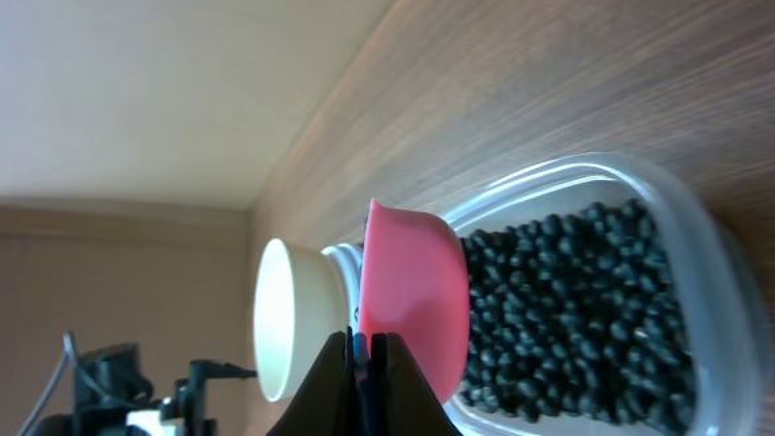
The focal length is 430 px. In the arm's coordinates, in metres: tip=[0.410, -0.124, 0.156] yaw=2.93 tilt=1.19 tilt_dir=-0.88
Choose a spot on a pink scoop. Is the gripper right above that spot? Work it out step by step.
Pink scoop: pixel (415, 300)
Where the gripper would land: (696, 325)
Error right in the picture ≈ -0.014 m
Error up in the picture ≈ 0.010 m
Picture right, in the arm's axes = (cos(yaw), sin(yaw)) = (cos(2.93), sin(2.93)) = (-0.978, 0.210)
Picture up, in the arm's axes = (-sin(yaw), cos(yaw)) = (-0.210, -0.978)
Move = error right × picture right + error up × picture up = -0.014 × (-0.978, 0.210) + 0.010 × (-0.210, -0.978) = (0.012, -0.013) m
New position = tip + move = (0.410, -0.124) + (0.012, -0.013) = (0.422, -0.137) m
Distance to move = √(0.012² + (-0.013)²) = 0.018 m
Lined up (within 0.02 m)? 0.018 < 0.02, so yes
